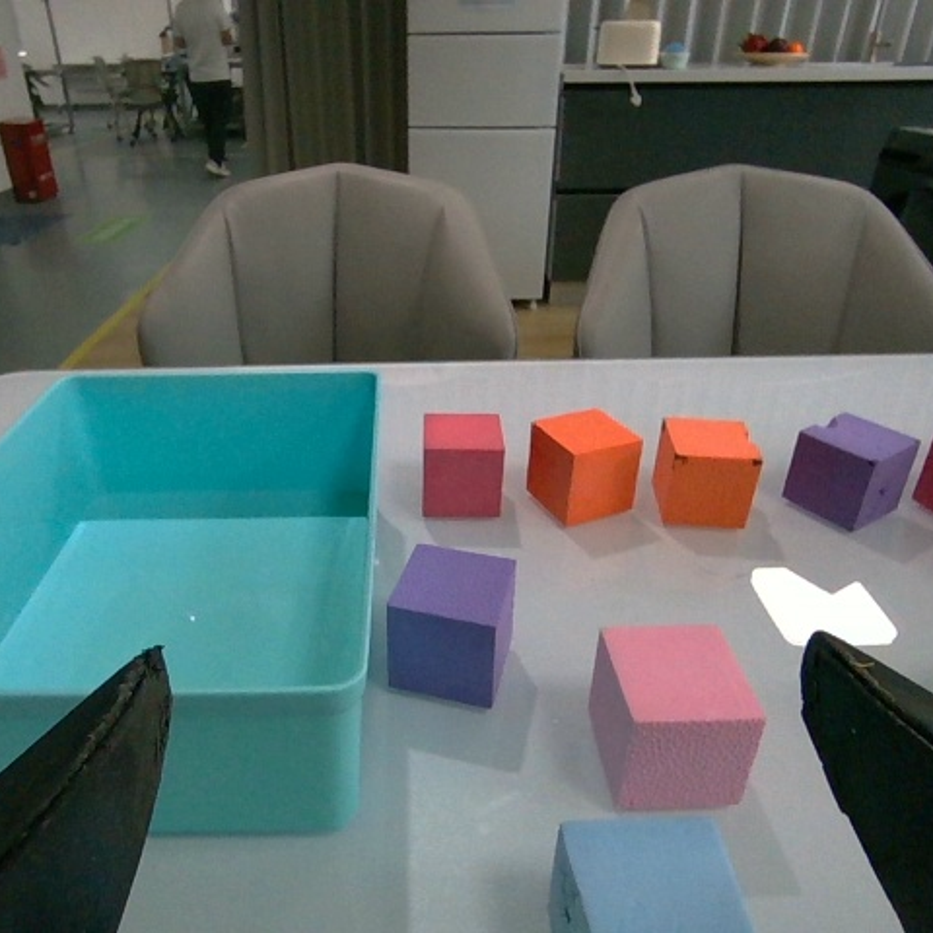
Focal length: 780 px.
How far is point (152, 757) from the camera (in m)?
0.093
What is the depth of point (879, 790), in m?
0.085
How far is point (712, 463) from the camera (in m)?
0.539
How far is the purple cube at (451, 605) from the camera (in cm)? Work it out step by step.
Physical size ≈ 8.0 cm
Opposite edges: (436, 697), (460, 551)
Size in the image = √((460 − 436)² + (697 − 551)²) = 148 px
Depth = focal length × physical size ÷ size in the image = 780 × 8.0 ÷ 148 = 42.2 cm
